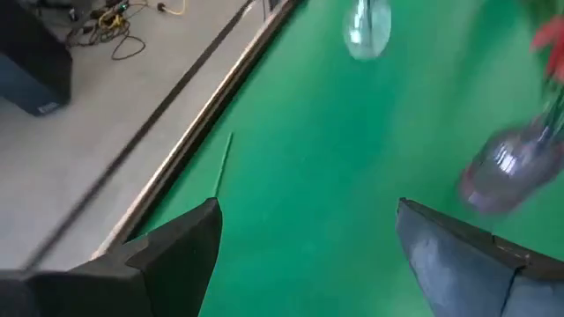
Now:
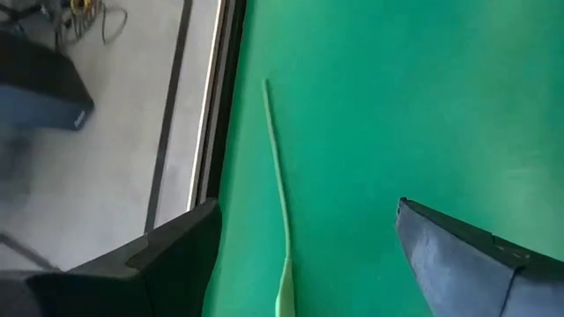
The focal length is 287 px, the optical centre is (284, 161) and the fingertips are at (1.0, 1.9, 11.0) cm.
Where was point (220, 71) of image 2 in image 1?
[204, 121]
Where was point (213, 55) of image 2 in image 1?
[208, 108]
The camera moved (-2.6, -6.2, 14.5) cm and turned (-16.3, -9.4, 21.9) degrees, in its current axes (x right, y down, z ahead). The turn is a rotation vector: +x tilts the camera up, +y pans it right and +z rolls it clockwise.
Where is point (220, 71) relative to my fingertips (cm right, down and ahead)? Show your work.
Match in image 1: (204, 121)
Lens distortion: small, but the point shifts too little to triangulate reliably
Estimated depth ~ 29.2 cm
Right of the camera = (x - centre x) * depth / focal length = (220 - 284) * 29.2 / 287 = -6.5 cm
Down from the camera = (y - centre y) * depth / focal length = (71 - 161) * 29.2 / 287 = -9.2 cm
Offset = (right, down, depth) - fingertips = (-6.5, -9.2, 29.2) - (1.0, 1.9, 11.0) = (-7.5, -11.1, 18.2) cm
Is that point where the fingertips would close? no
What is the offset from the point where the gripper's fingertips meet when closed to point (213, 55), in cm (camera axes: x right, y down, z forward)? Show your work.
Match in image 1: (208, 108)
Lens distortion: small
With the camera's turn undone = (208, 108) rotated by (16.3, 9.4, -21.9) degrees = (221, 48)
Shift in x = 221 - 213 = 8 px, too small to triangulate
Estimated depth ~ 29.9 cm
Right of the camera ~ -7.4 cm
Down from the camera ~ -11.2 cm
Offset = (right, down, depth) - fingertips = (-7.4, -11.2, 29.9) - (1.0, 1.9, 11.0) = (-8.4, -13.1, 18.9) cm
Is that point where the fingertips would close? no
